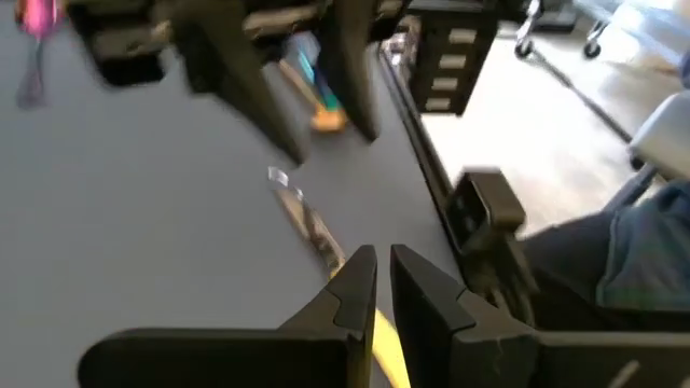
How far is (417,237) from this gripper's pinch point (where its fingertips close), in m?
0.158

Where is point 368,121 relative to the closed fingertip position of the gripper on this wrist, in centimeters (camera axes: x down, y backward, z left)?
(-5.9, -7.2, 0.0)

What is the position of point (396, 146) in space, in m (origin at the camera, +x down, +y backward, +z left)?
(-0.049, -0.330, -0.045)

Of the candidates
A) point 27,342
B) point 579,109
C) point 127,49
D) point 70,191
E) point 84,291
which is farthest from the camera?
point 579,109

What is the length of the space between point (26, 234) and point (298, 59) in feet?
0.997

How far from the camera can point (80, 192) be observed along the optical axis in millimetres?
255

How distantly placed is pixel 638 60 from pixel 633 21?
2.181 ft

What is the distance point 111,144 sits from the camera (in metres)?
0.290

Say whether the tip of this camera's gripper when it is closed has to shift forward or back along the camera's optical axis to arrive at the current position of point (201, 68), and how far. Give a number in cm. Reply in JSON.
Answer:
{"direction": "forward", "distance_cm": 5.9}

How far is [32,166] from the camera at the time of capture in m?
0.266

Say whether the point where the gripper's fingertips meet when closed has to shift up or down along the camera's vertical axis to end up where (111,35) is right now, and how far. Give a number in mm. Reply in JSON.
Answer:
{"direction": "up", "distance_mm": 88}

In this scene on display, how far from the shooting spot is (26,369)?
0.584 ft

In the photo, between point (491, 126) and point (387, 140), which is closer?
point (387, 140)

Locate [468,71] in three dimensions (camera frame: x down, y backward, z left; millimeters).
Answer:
(-224, -619, -214)

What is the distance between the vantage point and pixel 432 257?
0.251 meters

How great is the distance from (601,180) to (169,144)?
1.922 m

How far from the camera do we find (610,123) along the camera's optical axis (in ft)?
6.604

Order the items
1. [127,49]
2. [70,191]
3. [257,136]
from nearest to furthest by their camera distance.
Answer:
1. [127,49]
2. [70,191]
3. [257,136]

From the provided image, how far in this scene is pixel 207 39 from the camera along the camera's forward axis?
14.8 centimetres

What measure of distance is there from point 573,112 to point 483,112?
0.593 meters

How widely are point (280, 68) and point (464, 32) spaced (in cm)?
34.0

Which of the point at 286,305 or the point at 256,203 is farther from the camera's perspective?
the point at 256,203

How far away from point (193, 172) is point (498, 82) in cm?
230.1

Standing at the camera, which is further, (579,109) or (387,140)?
(579,109)

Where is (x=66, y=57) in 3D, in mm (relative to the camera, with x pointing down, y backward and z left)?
(-150, -369, 301)

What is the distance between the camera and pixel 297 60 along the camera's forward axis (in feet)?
1.345

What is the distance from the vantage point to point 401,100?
381mm
